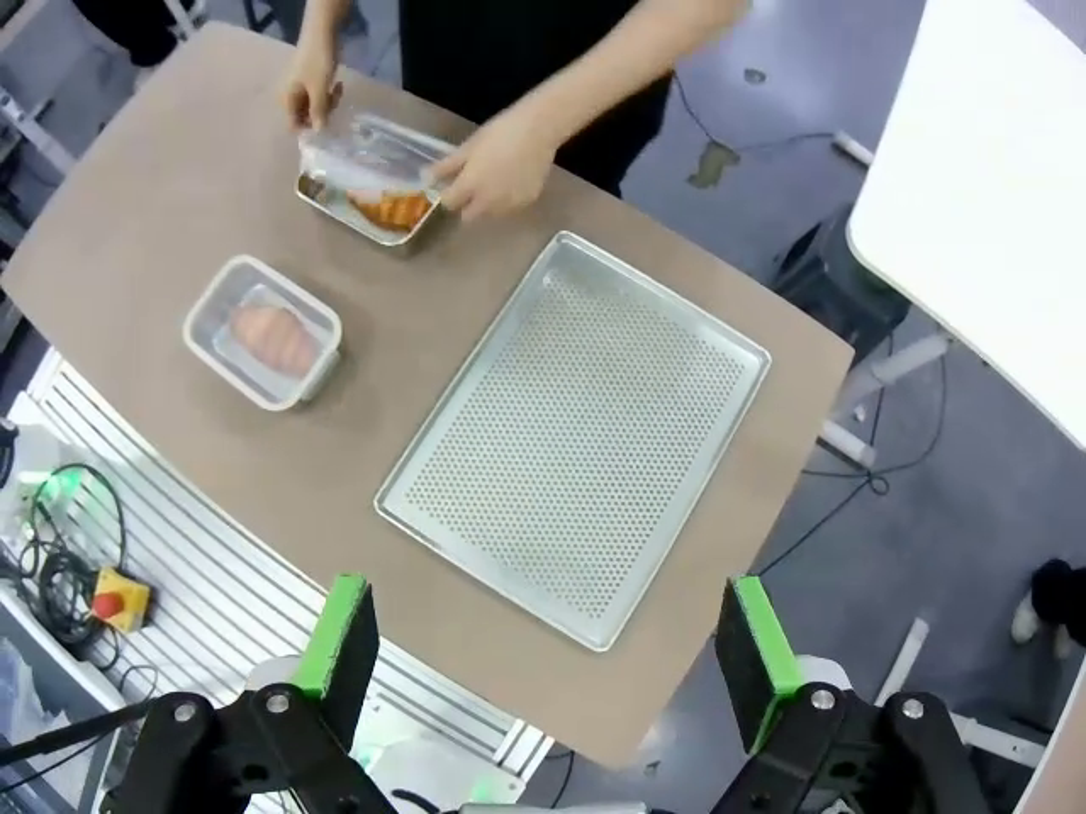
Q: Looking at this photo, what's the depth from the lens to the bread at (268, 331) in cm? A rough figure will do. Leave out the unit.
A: 66
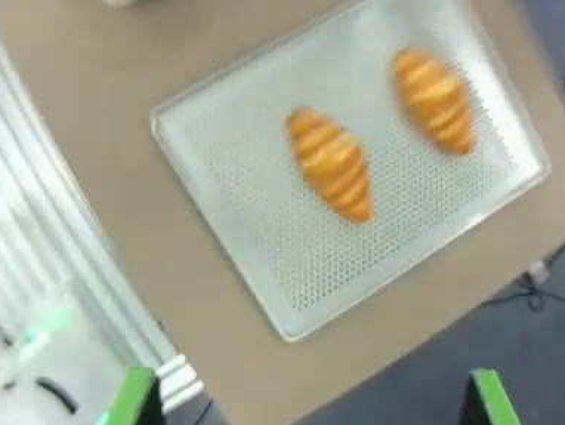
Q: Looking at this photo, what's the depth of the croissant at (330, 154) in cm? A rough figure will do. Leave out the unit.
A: 57
